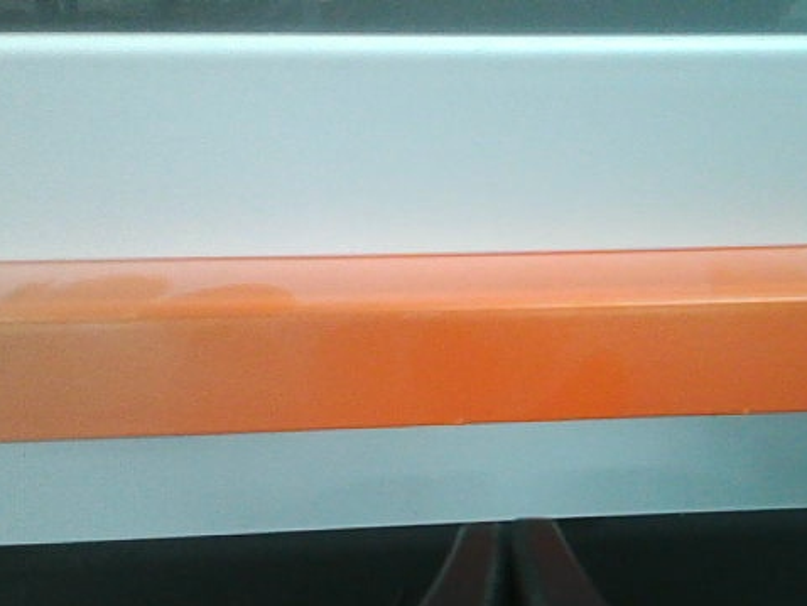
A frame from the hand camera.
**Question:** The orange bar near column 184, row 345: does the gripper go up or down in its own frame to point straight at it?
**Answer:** up

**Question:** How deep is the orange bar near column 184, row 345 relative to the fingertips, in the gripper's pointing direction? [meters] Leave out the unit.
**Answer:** 0.023

